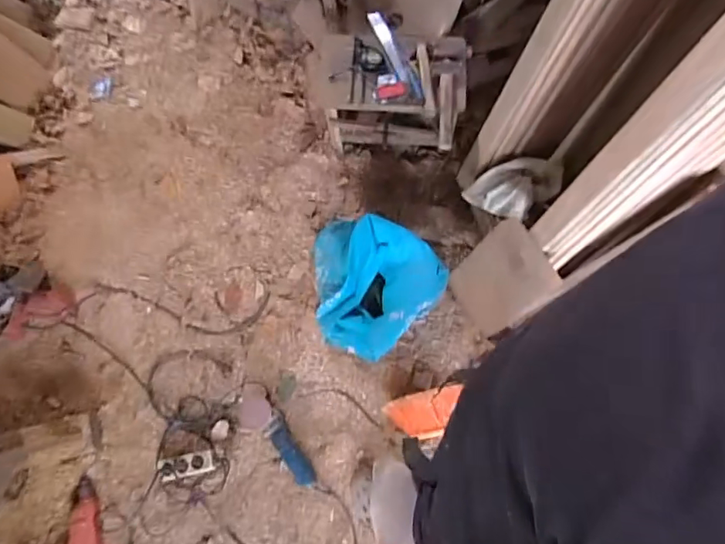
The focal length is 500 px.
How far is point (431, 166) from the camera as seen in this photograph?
1755 mm

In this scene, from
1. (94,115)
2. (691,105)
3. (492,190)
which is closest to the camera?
(691,105)

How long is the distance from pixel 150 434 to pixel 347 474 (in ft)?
2.063

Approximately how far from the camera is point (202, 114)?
1.931m

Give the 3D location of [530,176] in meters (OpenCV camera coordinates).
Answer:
(0.494, -0.281, 1.480)

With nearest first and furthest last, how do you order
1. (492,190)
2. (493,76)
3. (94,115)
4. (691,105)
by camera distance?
(691,105), (492,190), (493,76), (94,115)

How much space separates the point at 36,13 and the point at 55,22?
0.237 ft

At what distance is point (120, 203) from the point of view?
5.917 ft

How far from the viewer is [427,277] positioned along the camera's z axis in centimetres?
151.3

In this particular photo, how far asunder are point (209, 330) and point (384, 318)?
0.590m

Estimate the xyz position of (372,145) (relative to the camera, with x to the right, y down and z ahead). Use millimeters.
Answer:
(36, -436, 1753)

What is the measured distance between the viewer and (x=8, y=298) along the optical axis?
151.9 cm

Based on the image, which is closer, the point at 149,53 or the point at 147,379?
the point at 147,379

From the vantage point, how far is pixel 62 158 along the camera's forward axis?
1.874m

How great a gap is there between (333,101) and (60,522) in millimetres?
1503

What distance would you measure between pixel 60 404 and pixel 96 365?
0.517 feet

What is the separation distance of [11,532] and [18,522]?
0.028 meters

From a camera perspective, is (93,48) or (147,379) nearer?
(147,379)

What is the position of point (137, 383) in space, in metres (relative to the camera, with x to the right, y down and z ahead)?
(-0.718, 0.356, 1.618)

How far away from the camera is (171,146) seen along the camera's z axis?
6.067 feet

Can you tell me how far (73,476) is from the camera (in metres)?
1.498

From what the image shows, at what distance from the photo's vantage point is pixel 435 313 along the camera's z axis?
1.586 metres
